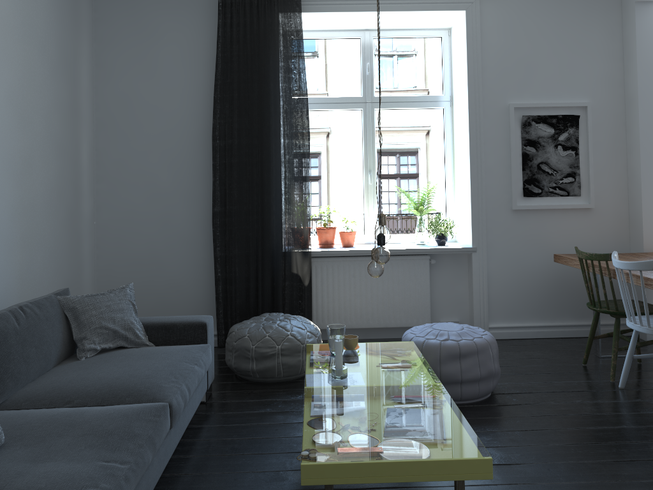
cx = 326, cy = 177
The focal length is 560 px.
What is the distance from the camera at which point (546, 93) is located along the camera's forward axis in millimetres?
4748

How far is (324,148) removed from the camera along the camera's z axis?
17.0 feet

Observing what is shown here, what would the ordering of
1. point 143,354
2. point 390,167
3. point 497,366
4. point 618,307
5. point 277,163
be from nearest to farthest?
point 143,354 < point 497,366 < point 618,307 < point 277,163 < point 390,167

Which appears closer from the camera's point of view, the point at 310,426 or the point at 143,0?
the point at 143,0

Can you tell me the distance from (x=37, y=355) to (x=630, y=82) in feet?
15.4

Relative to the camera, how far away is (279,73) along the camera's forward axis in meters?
4.55

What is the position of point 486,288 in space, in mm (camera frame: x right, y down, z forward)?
(1326, 919, 4663)

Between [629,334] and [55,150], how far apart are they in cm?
474

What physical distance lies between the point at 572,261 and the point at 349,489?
2.61 meters

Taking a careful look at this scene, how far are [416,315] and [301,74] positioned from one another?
7.22 ft

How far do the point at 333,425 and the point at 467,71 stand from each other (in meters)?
7.16

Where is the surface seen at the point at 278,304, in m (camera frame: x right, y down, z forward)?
(-0.38, 1.01, 4.47)

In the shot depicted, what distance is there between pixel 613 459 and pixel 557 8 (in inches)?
140

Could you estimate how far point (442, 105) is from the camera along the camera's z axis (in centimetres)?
520

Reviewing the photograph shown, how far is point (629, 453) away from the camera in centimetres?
262

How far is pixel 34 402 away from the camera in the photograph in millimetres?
2427

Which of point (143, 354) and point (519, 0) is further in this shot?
point (519, 0)

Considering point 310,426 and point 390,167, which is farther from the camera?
point 310,426

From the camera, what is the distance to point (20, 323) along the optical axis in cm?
268

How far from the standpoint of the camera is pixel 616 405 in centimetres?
320

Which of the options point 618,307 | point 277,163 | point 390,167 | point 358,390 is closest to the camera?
point 618,307

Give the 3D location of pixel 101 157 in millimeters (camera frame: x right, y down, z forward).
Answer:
(-1860, -172, 4647)

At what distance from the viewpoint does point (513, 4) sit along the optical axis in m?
4.76
